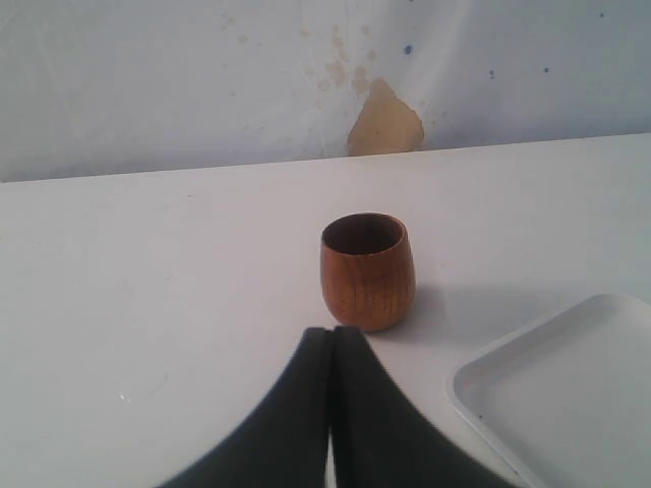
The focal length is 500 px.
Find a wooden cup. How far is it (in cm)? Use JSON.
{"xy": [368, 269], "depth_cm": 35.9}
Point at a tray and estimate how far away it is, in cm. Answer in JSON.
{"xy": [570, 392], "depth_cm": 32.2}
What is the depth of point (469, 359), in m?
0.345
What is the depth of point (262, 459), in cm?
6.5
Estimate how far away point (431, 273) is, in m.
0.455
